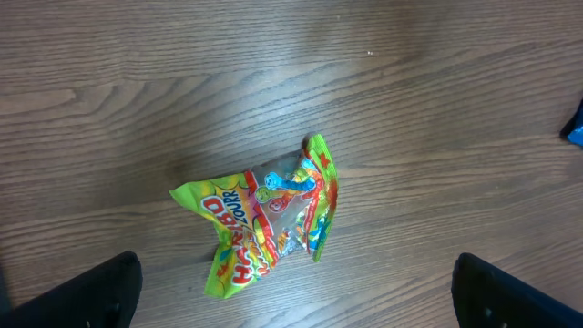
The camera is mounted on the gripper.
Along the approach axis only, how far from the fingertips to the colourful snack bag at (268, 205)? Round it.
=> 0.17 metres
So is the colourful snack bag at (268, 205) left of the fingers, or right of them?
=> left
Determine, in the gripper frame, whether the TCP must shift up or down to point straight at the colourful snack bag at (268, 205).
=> down
